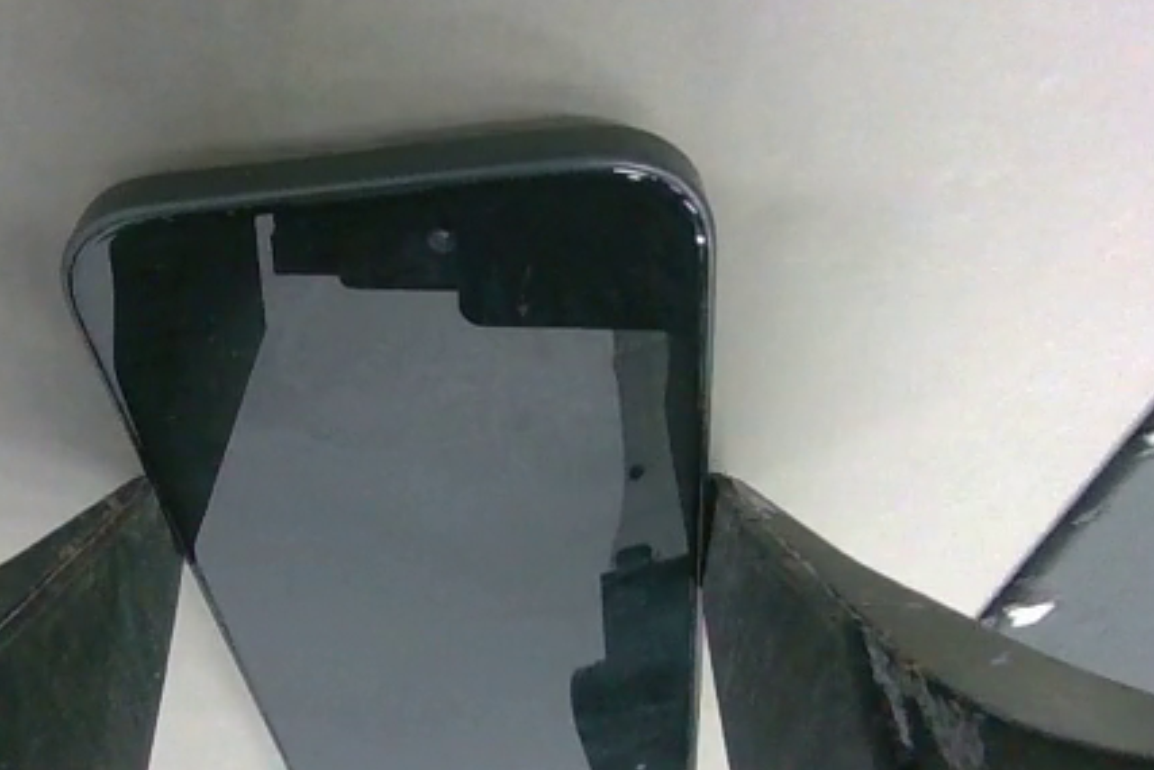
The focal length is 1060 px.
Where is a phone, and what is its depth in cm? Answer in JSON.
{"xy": [404, 368], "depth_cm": 12.4}
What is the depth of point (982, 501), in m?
0.153
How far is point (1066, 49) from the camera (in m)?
0.109
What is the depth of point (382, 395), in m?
0.126
